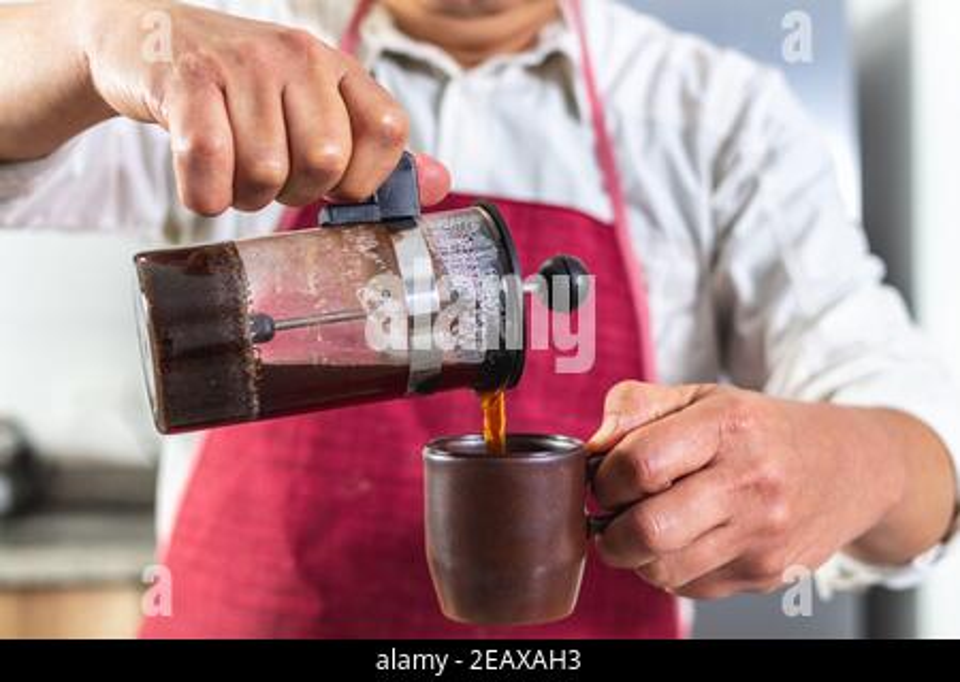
Verify: width of the brown ceramic mug > 5 inches? Reply YES or NO.
NO

Quick question, how long is the metal plunger rod located at (x=540, y=286) (inches)?
5.6 inches end to end.

For the log: distance between the french press located at (x=340, y=312) and the metal plunger rod located at (x=540, y=286) (inches)?
Somewhere around 3.6 inches.

Say the depth of the metal plunger rod located at (x=540, y=286). [inches]
30.1 inches from the camera.

How long is the french press please (inches)?
It's about 7.0 inches long.

